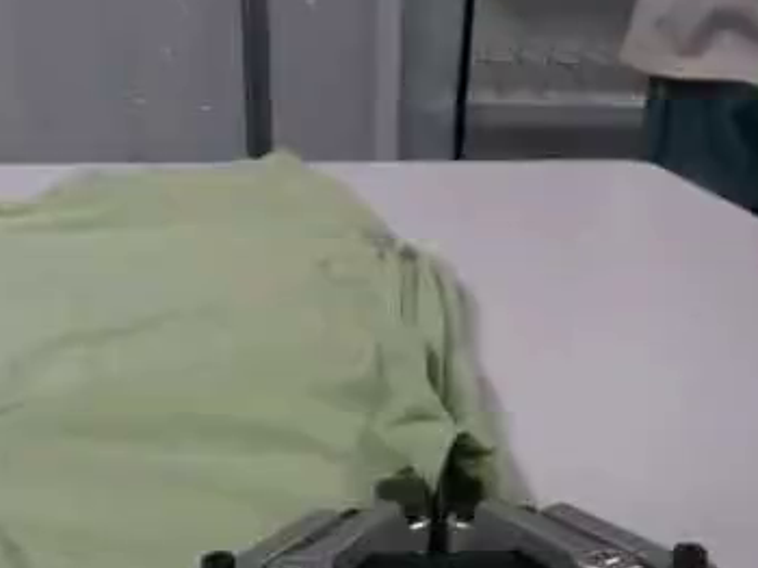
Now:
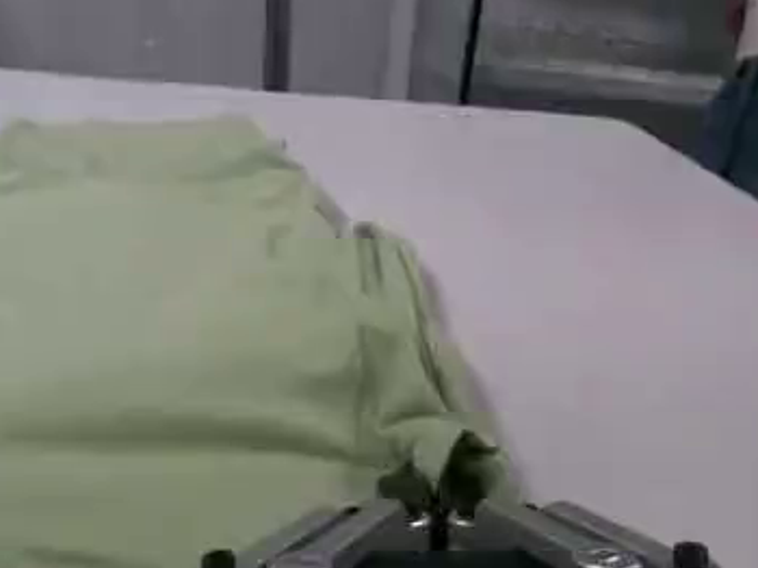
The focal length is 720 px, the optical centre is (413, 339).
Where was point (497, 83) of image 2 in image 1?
[491, 120]
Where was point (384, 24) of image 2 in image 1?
[370, 69]
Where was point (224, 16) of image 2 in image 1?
[204, 74]
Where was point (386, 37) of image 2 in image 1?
[373, 82]
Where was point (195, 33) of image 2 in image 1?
[177, 94]
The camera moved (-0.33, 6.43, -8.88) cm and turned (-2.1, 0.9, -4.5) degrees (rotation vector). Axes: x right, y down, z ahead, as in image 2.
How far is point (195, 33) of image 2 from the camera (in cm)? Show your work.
In image 1: (177, 94)
Lens distortion: small
With the camera's turn undone = (177, 94) rotated by (2.1, -0.9, 4.5) degrees = (182, 44)
Parallax in x = 182 − 195 = -13 px
Pixels from centre = 182 − 413 = -231 px
Depth = (focal length × move right − pixels from centre × move ahead) / parallax = (720 × (-0.33) − (-231) × (-8.88)) / (-13) = (-237.6 − 2051.28) / (-13) = -2288.88 / (-13) = 176.1 cm
